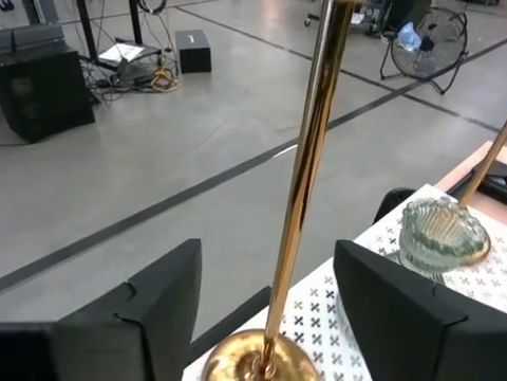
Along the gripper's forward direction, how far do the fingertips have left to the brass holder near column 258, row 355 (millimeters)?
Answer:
52mm
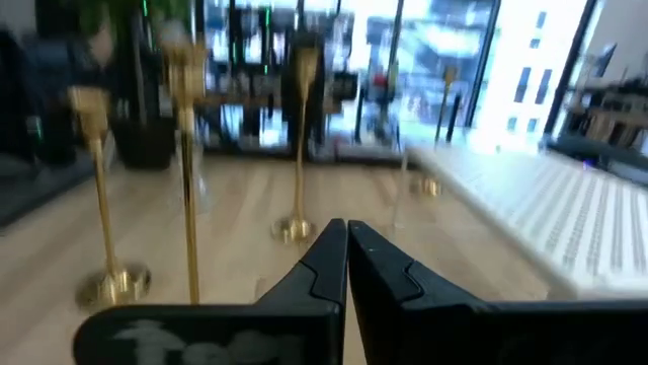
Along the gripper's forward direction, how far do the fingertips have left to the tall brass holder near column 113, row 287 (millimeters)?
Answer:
162mm
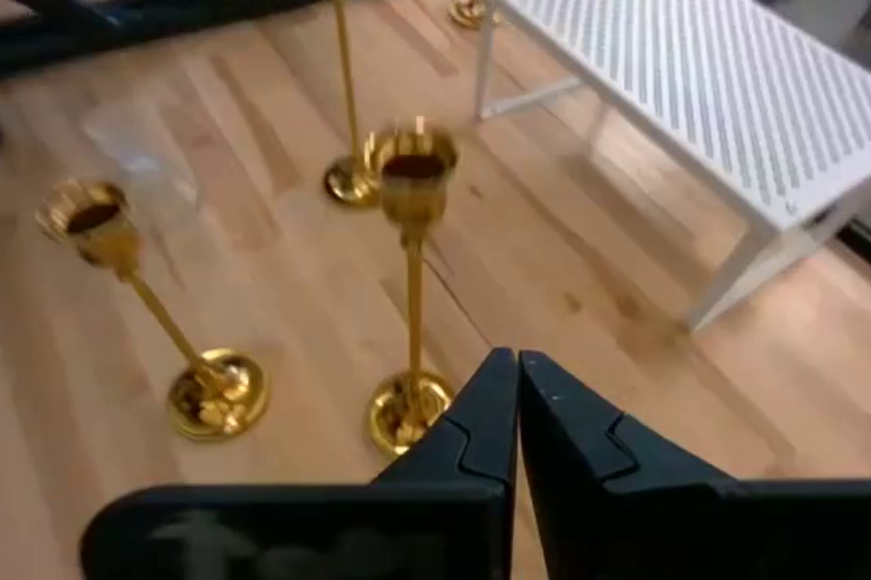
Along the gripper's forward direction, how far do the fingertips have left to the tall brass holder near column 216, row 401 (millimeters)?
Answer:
206mm
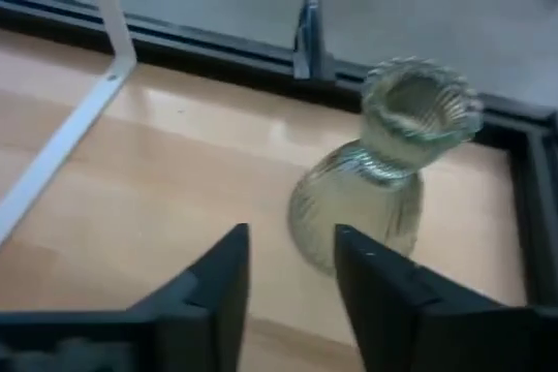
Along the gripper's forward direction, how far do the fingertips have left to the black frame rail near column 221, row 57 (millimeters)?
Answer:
140mm
